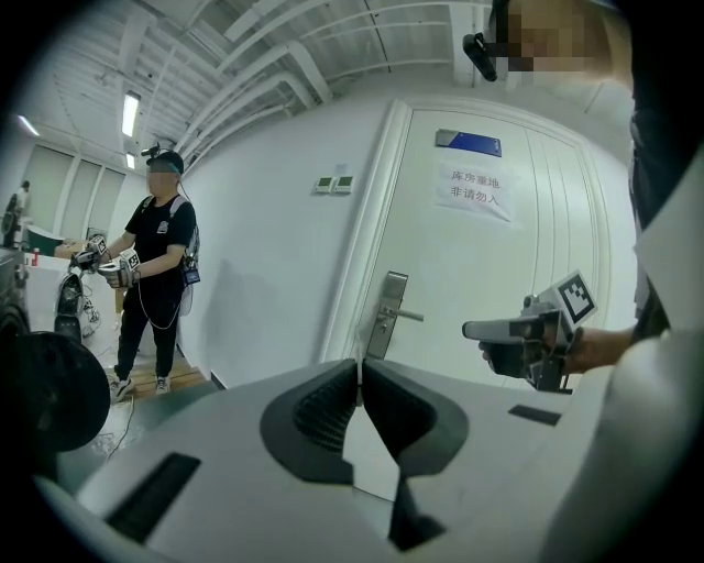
By how much does the camera's distance to the spot at 371,353 exceed its distance to the spot at 464,345?
=> 10.2 centimeters
Need to know the nearer one: the paper notice located at 475,191 or the spot at 212,312.
=> the paper notice located at 475,191
Find the distance between the paper notice located at 475,191 and the spot at 224,221.
=> 161.1 centimeters
